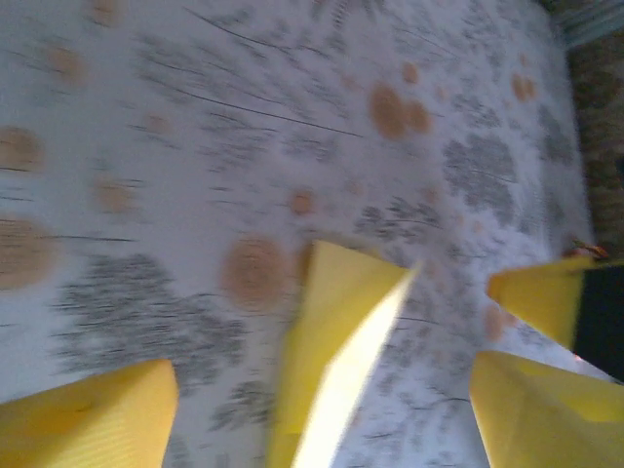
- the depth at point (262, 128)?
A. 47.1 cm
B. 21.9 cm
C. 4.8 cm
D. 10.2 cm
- B
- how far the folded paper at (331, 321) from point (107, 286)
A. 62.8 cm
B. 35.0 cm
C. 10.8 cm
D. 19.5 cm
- C
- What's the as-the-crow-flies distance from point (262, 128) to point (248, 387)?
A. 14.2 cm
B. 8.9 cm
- A
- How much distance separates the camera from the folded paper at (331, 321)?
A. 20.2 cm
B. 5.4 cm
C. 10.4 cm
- A
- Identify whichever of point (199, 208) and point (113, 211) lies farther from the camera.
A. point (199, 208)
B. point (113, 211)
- A
